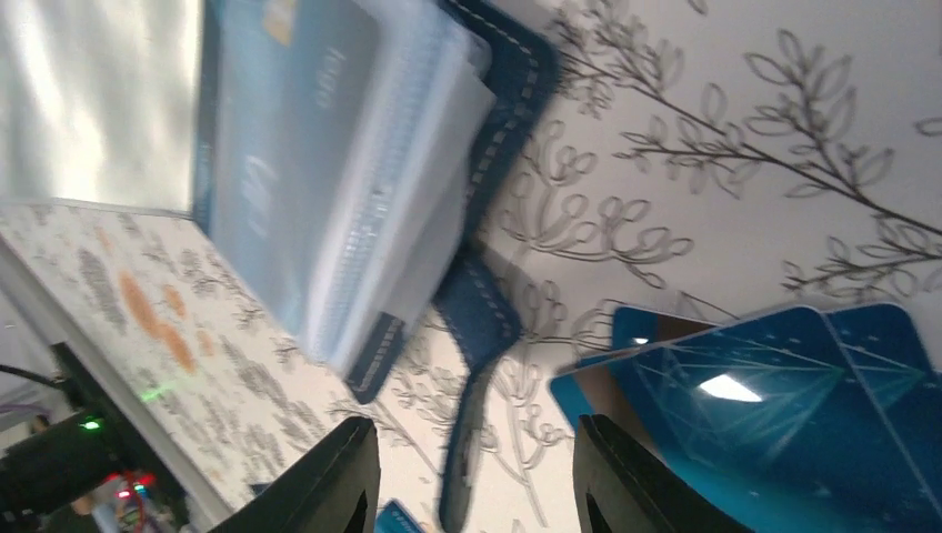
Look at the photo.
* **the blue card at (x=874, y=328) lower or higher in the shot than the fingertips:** higher
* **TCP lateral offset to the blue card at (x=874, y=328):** right by 5.5 cm
